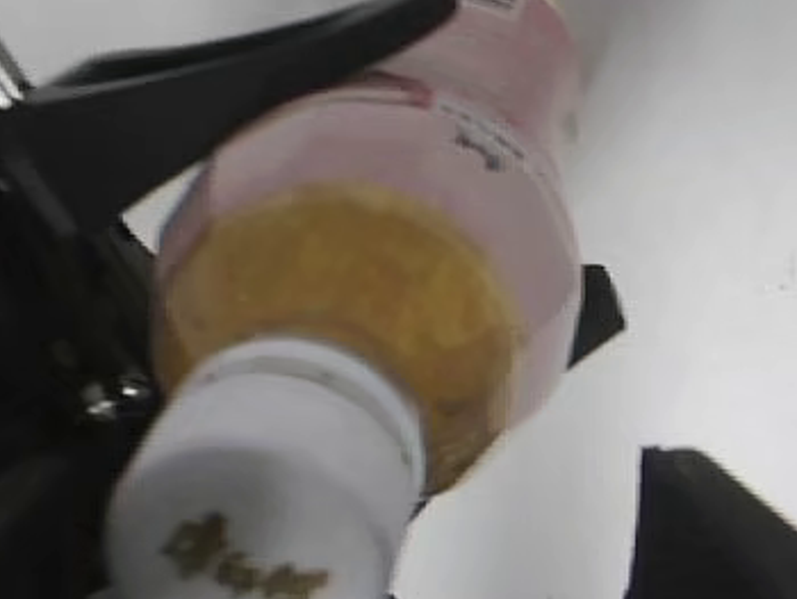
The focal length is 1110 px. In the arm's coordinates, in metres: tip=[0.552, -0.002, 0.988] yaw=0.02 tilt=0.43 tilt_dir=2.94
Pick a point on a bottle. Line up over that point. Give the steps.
Bottle: pixel (372, 267)
Where the gripper would land: (359, 530)
Offset right in the image ~ -0.013 m
Offset up in the image ~ 0.018 m
Image right, in the arm's axes = (cos(yaw), sin(yaw)) = (cos(0.02), sin(0.02)) = (1.000, 0.020)
Image up, in the arm's axes = (-sin(yaw), cos(yaw)) = (-0.020, 1.000)
Move = offset right * image right + offset up * image up = -0.013 * (1.000, 0.020) + 0.018 * (-0.020, 1.000) = (-0.013, 0.018) m
Goal = tip + move = (0.552, -0.002) + (-0.013, 0.018) = (0.539, 0.016) m
Length of the move = sqrt((-0.013)**2 + 0.018**2) = 0.022 m
Lined up before the move (within 0.02 m)? 0.022 >= 0.02, so no
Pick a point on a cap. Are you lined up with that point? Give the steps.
Cap: pixel (260, 509)
Where the gripper would land: (359, 530)
Offset right in the image ~ -0.009 m
Offset up in the image ~ 0.003 m
Image right, in the arm's axes = (cos(yaw), sin(yaw)) = (cos(0.02), sin(0.02)) = (1.000, 0.020)
Image up, in the arm's axes = (-sin(yaw), cos(yaw)) = (-0.020, 1.000)
Move = offset right * image right + offset up * image up = -0.009 * (1.000, 0.020) + 0.003 * (-0.020, 1.000) = (-0.009, 0.003) m
Goal = tip + move = (0.552, -0.002) + (-0.009, 0.003) = (0.543, 0.001) m
Length of the move = sqrt((-0.009)**2 + 0.003**2) = 0.009 m
Lined up (within 0.02 m)? 0.009 < 0.02, so yes
